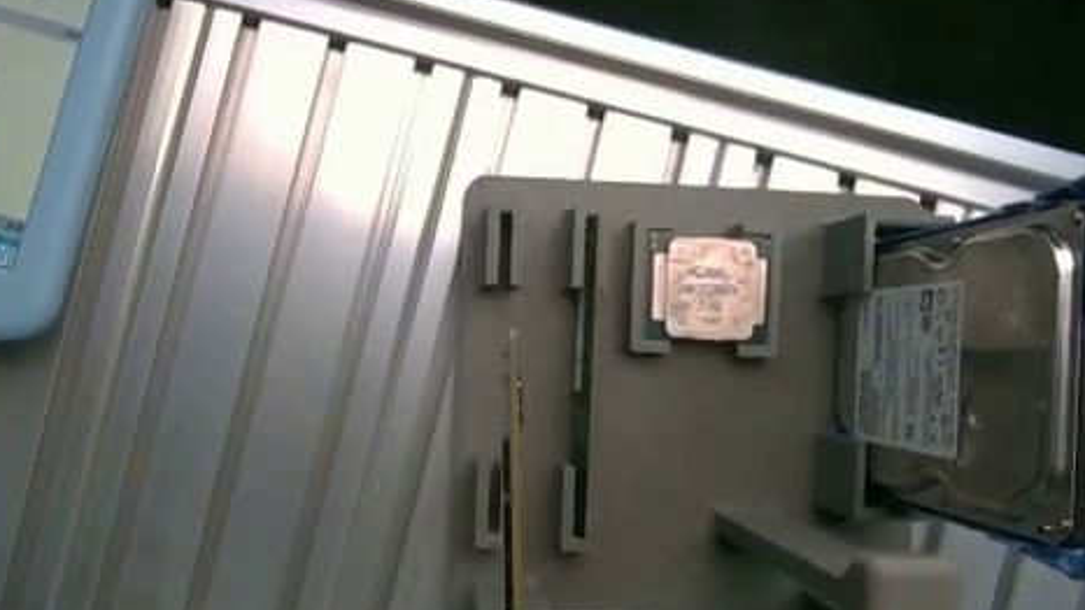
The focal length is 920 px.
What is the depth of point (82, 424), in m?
0.403
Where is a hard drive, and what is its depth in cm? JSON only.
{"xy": [990, 357], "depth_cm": 29.5}
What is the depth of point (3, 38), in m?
0.373
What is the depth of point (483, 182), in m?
0.406
